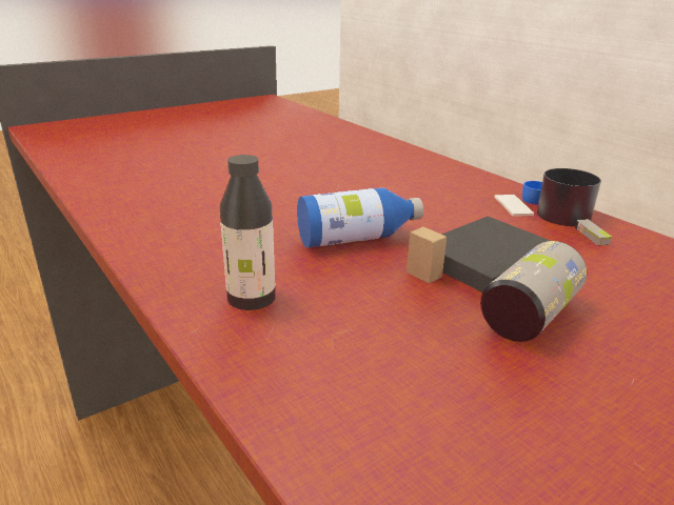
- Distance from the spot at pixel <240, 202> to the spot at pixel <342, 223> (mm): 187
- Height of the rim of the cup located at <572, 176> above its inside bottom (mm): 59
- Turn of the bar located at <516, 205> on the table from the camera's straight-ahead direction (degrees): 7
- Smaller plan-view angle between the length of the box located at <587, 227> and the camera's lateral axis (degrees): 80
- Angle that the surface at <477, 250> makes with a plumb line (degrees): 90
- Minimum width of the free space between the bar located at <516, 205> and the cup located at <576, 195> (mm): 7
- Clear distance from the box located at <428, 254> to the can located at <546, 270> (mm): 79
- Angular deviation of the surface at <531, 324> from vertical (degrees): 0
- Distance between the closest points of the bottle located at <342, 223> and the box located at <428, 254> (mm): 63
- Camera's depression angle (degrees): 27
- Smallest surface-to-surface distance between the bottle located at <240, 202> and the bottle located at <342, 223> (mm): 89
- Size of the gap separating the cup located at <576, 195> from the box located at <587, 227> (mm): 5
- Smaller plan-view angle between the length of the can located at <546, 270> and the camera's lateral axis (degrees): 50
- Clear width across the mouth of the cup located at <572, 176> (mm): 76
